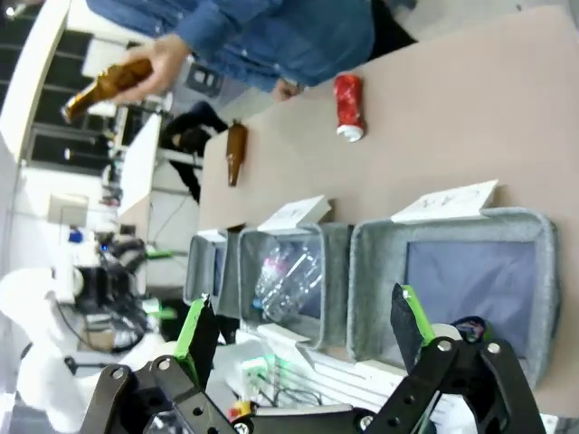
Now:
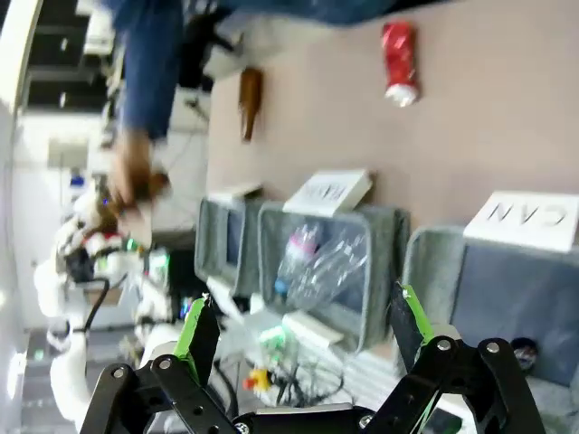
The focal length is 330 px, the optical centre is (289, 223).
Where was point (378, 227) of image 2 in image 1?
[331, 233]
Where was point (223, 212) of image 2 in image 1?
[211, 249]
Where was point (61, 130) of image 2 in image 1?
[62, 186]
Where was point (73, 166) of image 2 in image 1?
[72, 224]
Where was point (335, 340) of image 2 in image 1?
[301, 340]
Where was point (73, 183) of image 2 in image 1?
[72, 238]
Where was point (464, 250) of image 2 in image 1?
[407, 246]
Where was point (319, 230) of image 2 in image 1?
[290, 250]
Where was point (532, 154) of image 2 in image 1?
[452, 159]
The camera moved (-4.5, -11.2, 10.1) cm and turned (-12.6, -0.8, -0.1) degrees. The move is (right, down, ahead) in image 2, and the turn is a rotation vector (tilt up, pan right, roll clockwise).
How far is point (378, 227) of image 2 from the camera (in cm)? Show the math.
In image 1: (331, 233)
Lens distortion: small
Corrected for the turn = (331, 233) rotated by (12.6, 0.8, 0.1) degrees = (337, 160)
Parallax in y = 160 - 227 = -67 px
Pixels from centre = 160 - 223 = -63 px
Depth = (focal length * move down - pixels from centre * move ahead) / parallax = (330 * (-11.2) - (-63) * 10.1) / (-67) = (-3696 - (-636.3)) / (-67) = -3059.7 / (-67) = 45.7 cm
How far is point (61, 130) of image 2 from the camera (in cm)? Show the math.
In image 1: (62, 186)
Lens distortion: too large to triangulate
Estimated depth: about 401.4 cm
